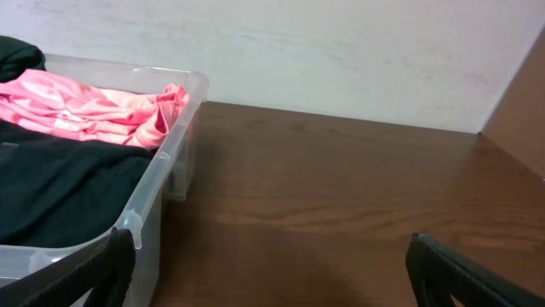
What is the depth value of the spot at (x=88, y=210)? Roughly is fine. As far as I can tell, the spot at (x=88, y=210) is 0.16 metres from the camera.
Is the spot at (x=474, y=192) more distant from the camera than 0.19 metres? Yes.
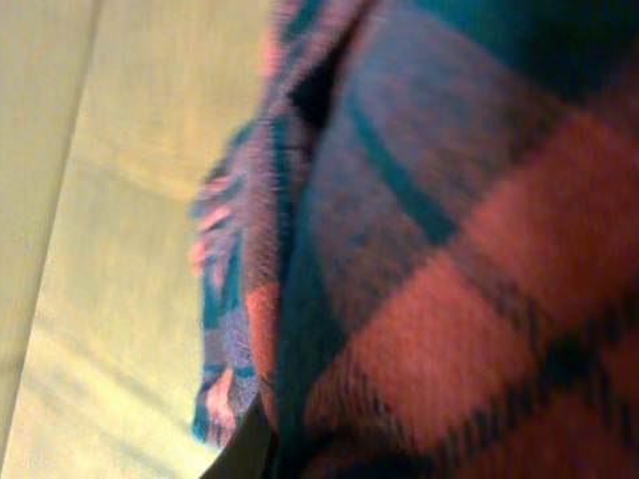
What is the depth value of the spot at (x=168, y=382)? Roughly is fine. As far as I can tell, the spot at (x=168, y=382) is 0.39 metres from the camera.
Is the spot at (x=199, y=23) more distant from the camera than 0.2 metres? Yes.
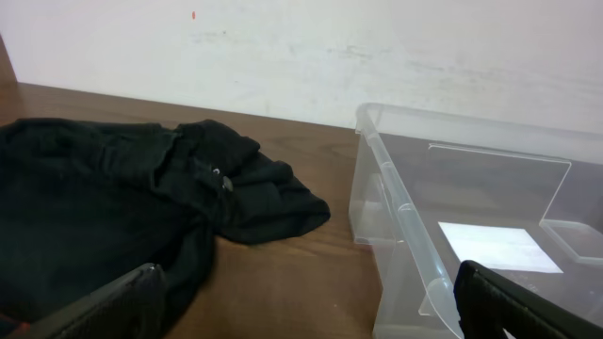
What is the depth value of the spot at (x=519, y=39)? Roughly is fine. As far as I can tell, the spot at (x=519, y=39) is 0.54 metres from the camera.
Is the spot at (x=42, y=99) more distant from the camera than 0.31 metres? Yes.
